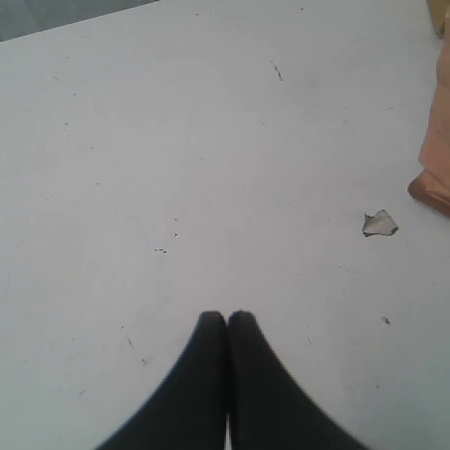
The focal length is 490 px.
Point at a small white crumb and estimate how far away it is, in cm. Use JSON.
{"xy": [379, 224], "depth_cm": 31.4}
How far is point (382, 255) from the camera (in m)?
0.296
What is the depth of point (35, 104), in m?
0.526
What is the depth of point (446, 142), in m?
0.276
